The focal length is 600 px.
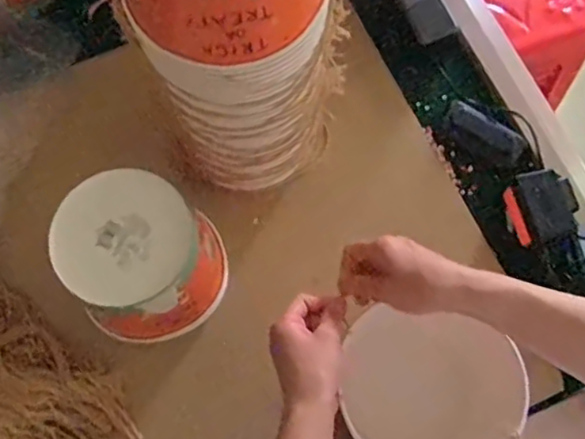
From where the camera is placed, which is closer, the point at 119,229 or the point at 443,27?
the point at 119,229

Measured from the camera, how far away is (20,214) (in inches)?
27.02

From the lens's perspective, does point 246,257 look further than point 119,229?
Yes

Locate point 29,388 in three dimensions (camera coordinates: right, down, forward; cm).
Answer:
(-26.5, 17.0, 59.4)

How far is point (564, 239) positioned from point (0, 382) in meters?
0.602

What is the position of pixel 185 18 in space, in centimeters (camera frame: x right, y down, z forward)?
(-7.4, -13.9, 41.3)

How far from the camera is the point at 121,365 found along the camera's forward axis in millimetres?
628

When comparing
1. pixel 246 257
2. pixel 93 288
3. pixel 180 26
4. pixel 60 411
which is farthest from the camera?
pixel 246 257

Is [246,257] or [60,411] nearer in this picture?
[60,411]

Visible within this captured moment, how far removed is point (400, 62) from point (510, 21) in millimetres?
337

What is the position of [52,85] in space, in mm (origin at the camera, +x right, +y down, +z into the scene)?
(-291, -162, 718)

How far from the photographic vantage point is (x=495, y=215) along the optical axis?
2.285 ft

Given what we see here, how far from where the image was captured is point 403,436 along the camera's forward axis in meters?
0.643

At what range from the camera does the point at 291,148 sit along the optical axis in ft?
2.068

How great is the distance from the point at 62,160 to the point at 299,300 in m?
0.359

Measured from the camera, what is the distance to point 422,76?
2.463ft

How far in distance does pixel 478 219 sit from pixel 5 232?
547 mm

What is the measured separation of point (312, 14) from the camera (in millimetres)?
462

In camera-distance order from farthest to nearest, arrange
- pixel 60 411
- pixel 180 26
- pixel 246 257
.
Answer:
pixel 246 257 > pixel 60 411 > pixel 180 26

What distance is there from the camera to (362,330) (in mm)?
653

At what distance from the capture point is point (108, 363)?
2.052 feet

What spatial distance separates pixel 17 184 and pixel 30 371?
0.741 ft

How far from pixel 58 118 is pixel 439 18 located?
1.583ft
